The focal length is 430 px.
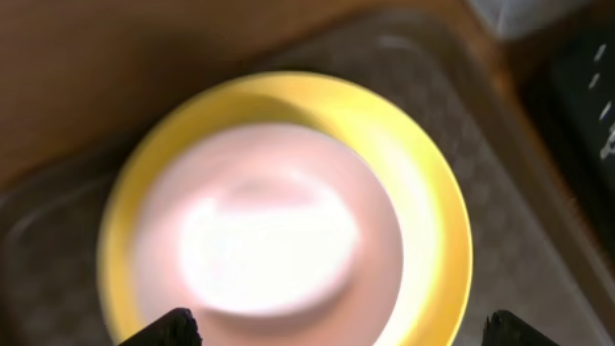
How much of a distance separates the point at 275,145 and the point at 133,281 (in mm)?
100

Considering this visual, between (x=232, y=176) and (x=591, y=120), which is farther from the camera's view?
(x=591, y=120)

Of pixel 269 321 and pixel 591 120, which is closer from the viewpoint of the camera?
pixel 269 321

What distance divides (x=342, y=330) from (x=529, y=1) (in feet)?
0.767

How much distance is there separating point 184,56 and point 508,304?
0.238m

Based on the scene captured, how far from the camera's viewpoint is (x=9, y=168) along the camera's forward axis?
24.1 cm

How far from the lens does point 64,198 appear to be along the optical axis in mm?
237

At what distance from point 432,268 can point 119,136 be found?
0.187 m

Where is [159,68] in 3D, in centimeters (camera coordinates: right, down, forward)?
(-8.5, -6.1, 25.5)

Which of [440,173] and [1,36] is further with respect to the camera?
[1,36]

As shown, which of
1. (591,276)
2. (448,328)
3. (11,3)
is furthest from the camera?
(11,3)

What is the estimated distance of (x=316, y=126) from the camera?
242 millimetres

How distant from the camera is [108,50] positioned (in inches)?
10.07

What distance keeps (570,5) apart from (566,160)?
0.109 m

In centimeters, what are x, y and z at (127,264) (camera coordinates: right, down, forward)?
(-8.9, 4.6, 21.7)

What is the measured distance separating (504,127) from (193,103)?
0.593ft

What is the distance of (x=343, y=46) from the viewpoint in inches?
10.22

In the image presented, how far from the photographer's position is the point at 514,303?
23.9 cm

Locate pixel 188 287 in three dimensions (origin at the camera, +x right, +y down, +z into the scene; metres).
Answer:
(-0.062, 0.060, 0.227)

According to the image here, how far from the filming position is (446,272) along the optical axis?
0.733ft

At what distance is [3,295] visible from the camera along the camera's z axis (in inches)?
8.91

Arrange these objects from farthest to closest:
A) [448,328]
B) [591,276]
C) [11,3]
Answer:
[11,3]
[591,276]
[448,328]

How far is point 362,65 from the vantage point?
0.854 feet
